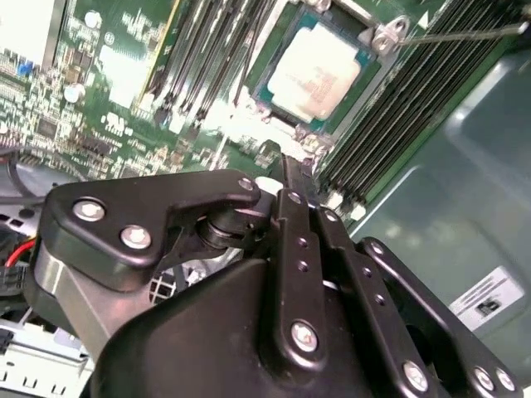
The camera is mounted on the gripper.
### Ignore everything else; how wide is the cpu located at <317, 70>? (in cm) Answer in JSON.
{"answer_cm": 4.3}

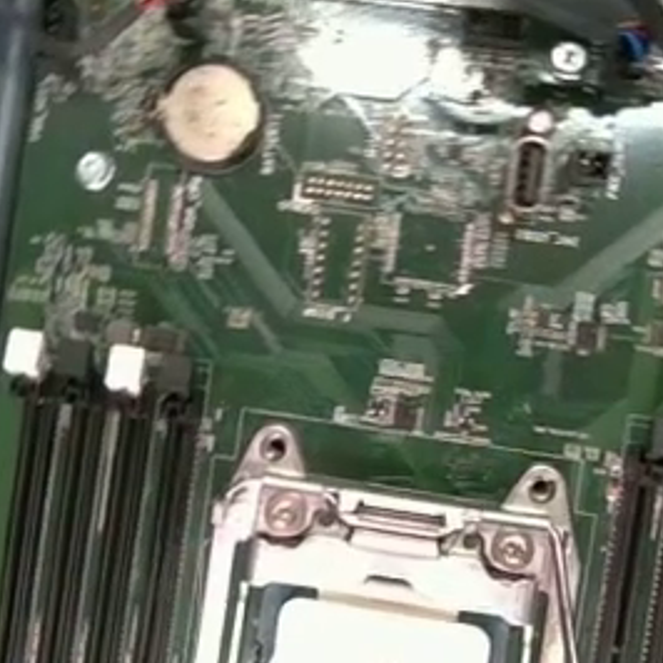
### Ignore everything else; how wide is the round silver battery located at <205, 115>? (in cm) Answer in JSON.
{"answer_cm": 2.1}

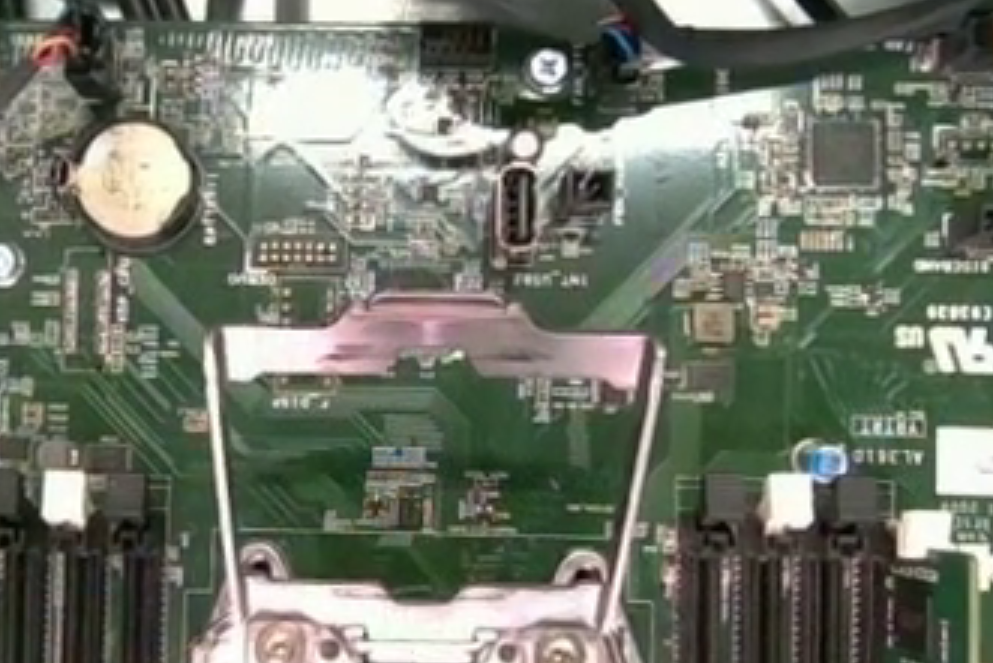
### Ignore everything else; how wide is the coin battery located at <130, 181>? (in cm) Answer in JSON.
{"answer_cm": 2.3}

